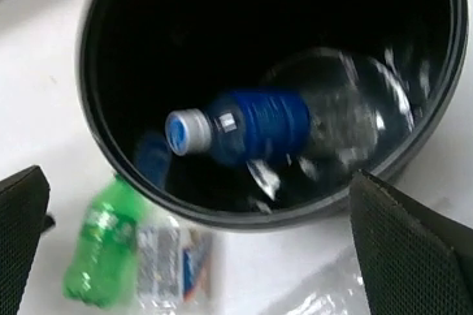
- State the distance between the gripper fingertips and the green bottle. Give it in mm.
= 422
